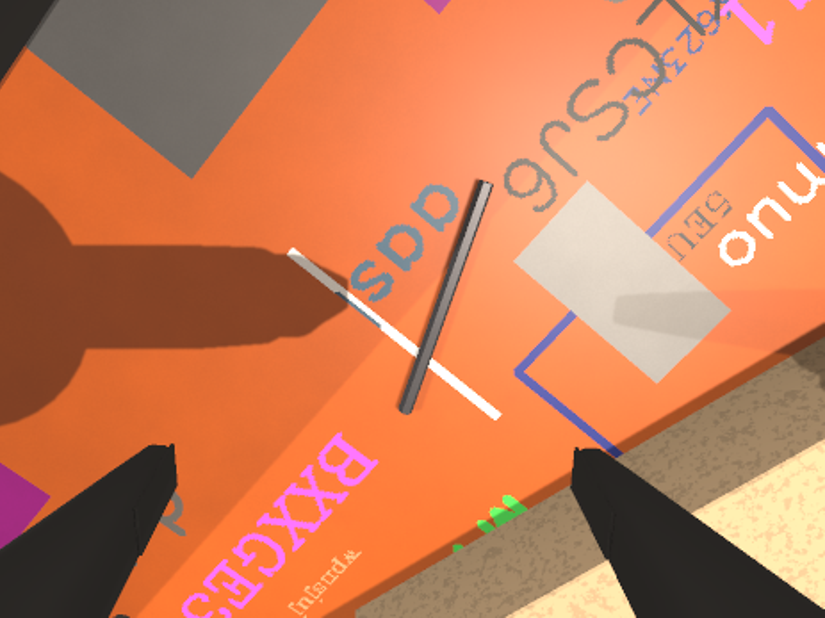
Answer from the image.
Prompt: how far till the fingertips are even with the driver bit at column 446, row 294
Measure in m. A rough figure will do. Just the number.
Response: 0.10

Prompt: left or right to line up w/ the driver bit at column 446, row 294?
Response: right

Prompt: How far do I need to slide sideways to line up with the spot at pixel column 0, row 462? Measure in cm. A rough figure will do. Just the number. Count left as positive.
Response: 14

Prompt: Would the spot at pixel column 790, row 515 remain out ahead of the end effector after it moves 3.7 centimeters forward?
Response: Yes.

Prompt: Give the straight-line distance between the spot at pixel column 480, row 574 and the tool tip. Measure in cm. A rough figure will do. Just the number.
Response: 14

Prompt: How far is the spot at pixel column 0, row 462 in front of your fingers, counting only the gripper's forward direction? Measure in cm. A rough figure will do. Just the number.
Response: 10

